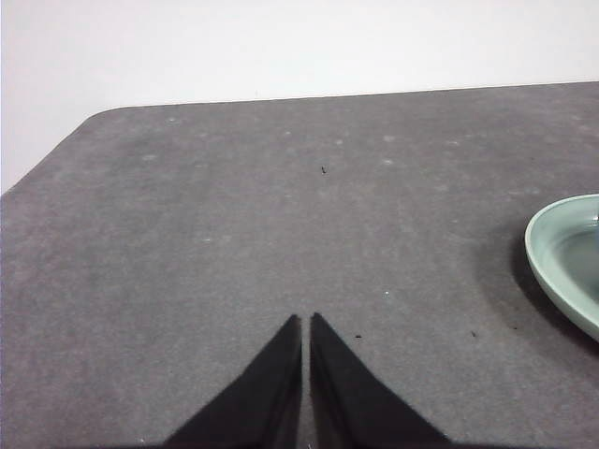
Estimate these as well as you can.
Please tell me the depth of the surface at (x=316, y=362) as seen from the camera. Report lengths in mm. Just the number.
98
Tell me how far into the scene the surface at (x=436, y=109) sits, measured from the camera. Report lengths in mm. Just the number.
629
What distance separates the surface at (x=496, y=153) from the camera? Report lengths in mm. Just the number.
494
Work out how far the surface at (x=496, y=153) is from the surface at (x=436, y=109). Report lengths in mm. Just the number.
163
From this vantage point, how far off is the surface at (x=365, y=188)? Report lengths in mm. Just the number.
434
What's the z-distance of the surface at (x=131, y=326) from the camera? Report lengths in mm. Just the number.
284
